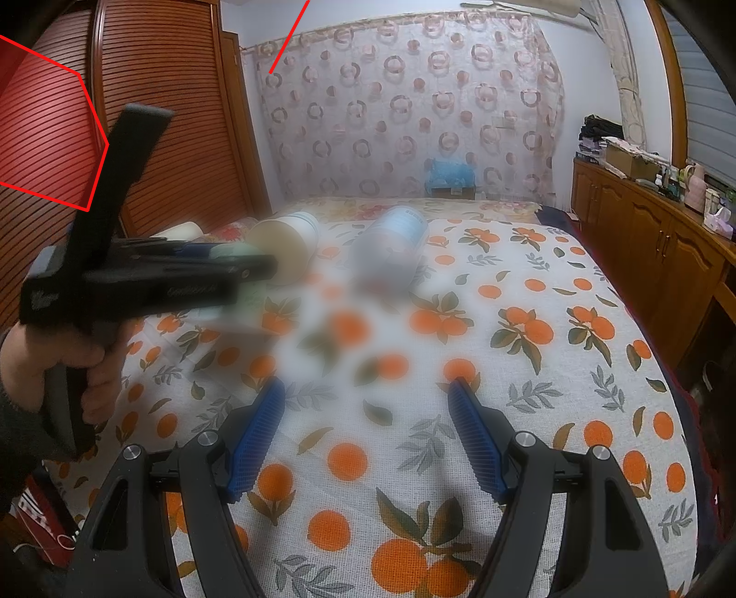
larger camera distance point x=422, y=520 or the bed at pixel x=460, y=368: bed at pixel x=460, y=368
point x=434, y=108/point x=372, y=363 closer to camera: point x=372, y=363
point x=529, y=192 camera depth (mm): 1725
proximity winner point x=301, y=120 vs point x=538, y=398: point x=538, y=398
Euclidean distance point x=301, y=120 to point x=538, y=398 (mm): 2356
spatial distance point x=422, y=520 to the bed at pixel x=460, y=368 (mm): 97
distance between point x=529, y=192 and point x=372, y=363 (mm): 2151
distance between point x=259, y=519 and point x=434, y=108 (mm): 2189
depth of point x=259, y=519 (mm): 106
